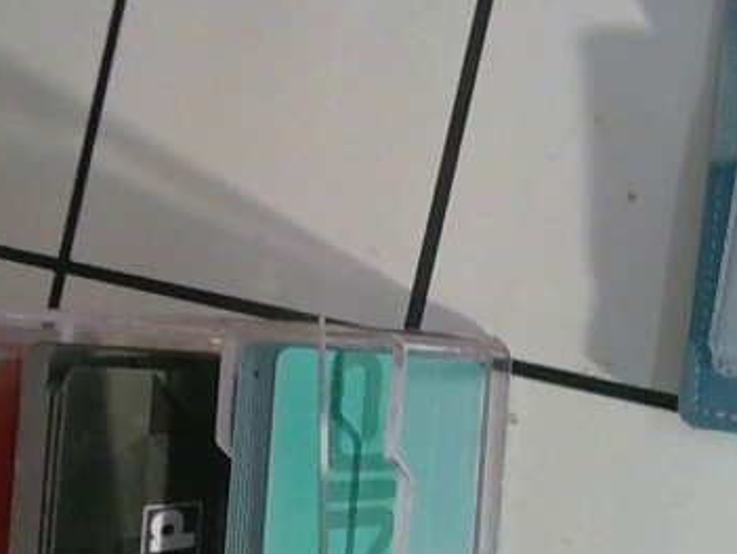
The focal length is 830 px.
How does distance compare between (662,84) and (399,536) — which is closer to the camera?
(399,536)

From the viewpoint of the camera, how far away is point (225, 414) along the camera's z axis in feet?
0.519

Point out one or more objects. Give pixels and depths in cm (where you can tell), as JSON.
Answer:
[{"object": "clear box", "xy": [456, 456]}, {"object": "credit cards", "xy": [110, 540], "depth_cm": 15.6}]

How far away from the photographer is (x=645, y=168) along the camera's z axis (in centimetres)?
19.8

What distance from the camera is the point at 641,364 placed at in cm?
19.3

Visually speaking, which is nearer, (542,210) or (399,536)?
(399,536)

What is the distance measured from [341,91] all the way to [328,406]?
9.1 centimetres

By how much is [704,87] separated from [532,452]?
92mm

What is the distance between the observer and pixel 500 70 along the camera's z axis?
20.7cm

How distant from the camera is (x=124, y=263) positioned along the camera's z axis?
0.223 meters

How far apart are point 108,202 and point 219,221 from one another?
0.034 meters

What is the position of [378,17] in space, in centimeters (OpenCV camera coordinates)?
(0.2, -6.5, 21.5)

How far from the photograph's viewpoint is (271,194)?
21.6cm

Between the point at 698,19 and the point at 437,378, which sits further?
the point at 698,19

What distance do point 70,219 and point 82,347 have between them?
0.270 feet

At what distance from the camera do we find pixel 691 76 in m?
0.198

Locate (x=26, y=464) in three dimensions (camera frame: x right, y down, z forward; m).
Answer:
(-0.064, 0.035, 0.150)

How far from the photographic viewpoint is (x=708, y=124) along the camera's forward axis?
19.6 cm
